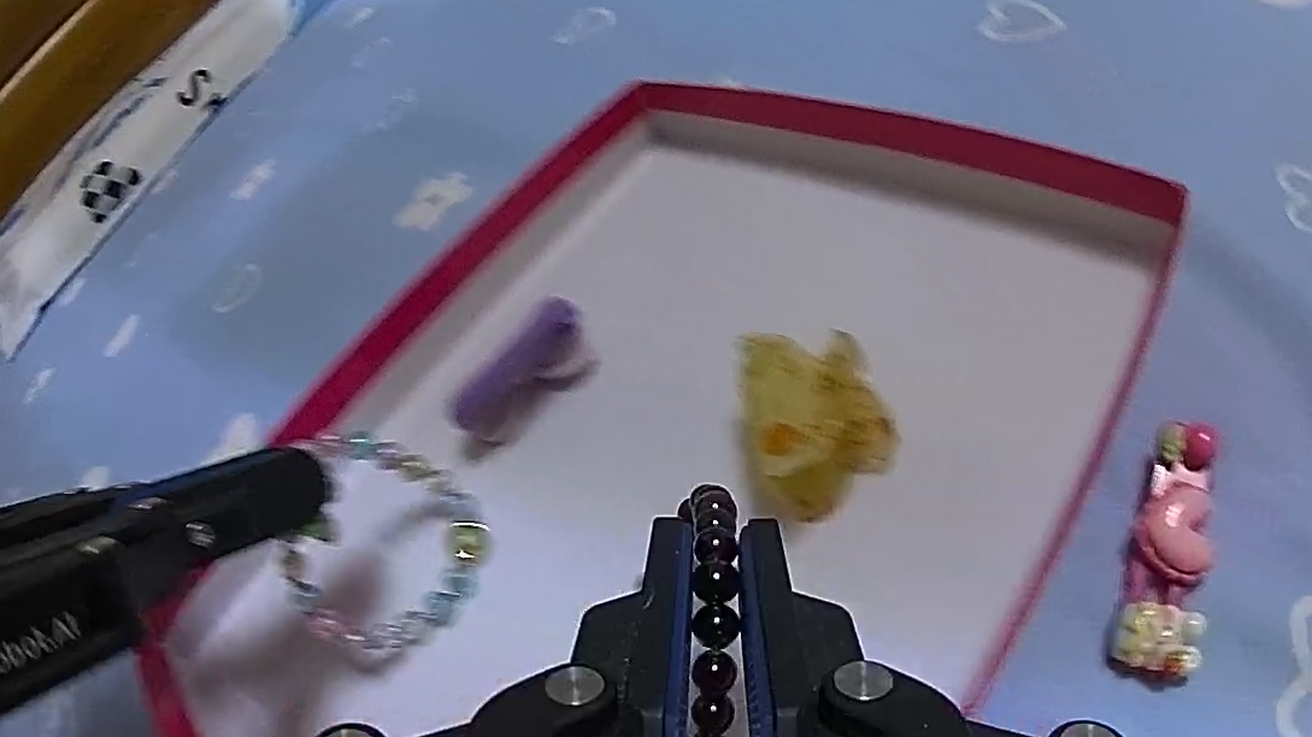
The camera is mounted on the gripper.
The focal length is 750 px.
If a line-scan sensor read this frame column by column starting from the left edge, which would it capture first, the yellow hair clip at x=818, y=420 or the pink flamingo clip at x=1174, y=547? The yellow hair clip
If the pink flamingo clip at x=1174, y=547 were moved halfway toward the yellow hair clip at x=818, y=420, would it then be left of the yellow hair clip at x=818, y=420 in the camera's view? No
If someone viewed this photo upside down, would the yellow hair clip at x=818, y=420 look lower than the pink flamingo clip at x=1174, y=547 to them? Yes
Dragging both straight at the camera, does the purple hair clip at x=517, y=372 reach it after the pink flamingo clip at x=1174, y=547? Yes
